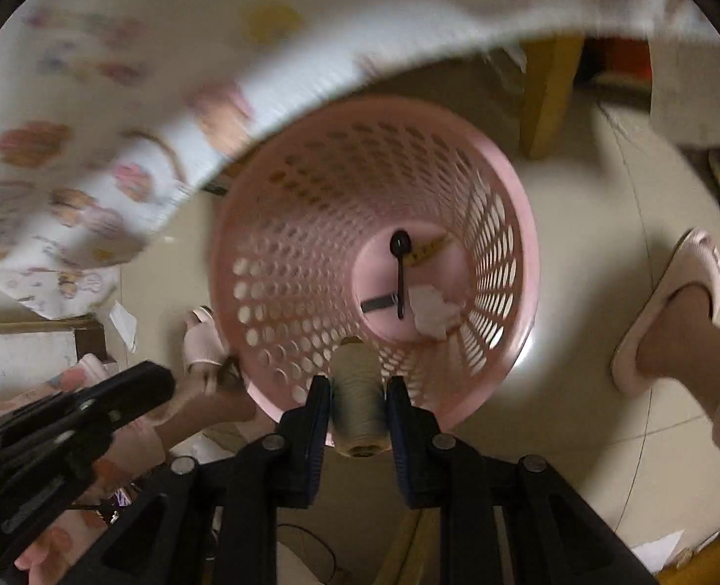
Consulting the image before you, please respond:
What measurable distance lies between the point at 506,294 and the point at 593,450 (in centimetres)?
32.8

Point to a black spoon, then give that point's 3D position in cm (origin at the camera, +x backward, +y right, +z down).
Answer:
(400, 265), at (-38.5, 5.1, -3.5)

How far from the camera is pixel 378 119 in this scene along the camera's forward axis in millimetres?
198

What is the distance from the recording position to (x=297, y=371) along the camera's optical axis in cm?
25.4

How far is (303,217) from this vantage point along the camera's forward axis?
301 millimetres

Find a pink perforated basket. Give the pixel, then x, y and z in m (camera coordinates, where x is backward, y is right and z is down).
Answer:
(310, 231), at (-0.323, -0.054, -0.067)

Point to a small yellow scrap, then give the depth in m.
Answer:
[426, 249], 0.372 m

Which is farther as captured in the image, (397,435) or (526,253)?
(526,253)

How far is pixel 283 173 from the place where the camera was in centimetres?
24.6

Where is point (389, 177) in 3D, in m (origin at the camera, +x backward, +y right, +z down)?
(-0.285, 0.030, -0.114)

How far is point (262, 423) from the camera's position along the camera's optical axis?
1.485 feet

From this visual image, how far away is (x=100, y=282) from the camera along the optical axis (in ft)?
0.694

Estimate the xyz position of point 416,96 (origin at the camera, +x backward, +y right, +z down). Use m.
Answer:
(-0.378, 0.084, -0.293)

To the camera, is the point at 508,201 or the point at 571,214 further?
the point at 571,214

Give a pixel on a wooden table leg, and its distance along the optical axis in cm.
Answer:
(549, 91), 17.3 cm

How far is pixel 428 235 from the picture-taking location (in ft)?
1.230

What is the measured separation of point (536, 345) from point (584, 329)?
7.1 centimetres

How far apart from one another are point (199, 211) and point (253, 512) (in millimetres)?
631

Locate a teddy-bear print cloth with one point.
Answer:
(89, 137)

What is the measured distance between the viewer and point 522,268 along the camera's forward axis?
0.493ft

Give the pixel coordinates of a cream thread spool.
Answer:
(357, 397)

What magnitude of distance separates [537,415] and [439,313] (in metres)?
0.192

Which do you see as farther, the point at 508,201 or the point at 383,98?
the point at 383,98
